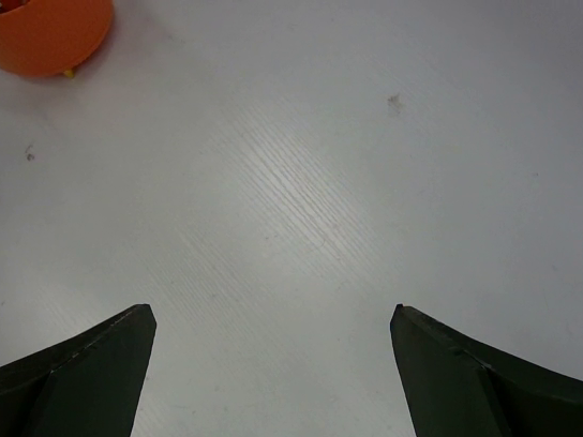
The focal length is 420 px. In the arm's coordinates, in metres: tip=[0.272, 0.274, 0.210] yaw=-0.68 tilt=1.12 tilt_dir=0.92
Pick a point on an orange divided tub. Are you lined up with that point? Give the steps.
Orange divided tub: at (39, 38)
Going straight down, the gripper lands at: (287, 346)
Offset right in the image ≈ -0.211 m
Offset up in the image ≈ 0.259 m
Image right, in the arm's axes = (cos(yaw), sin(yaw)) = (cos(-0.68), sin(-0.68)) = (0.778, -0.629)
Image up, in the arm's axes = (-sin(yaw), cos(yaw)) = (0.629, 0.778)
Move = offset right × image right + offset up × image up = -0.211 × (0.778, -0.629) + 0.259 × (0.629, 0.778) = (-0.001, 0.334) m
New position = tip + move = (0.272, 0.274) + (-0.001, 0.334) = (0.271, 0.608) m
Distance to move = √((-0.001)² + 0.334²) = 0.334 m
Lined up (within 0.02 m)? 0.334 ≥ 0.02, so no
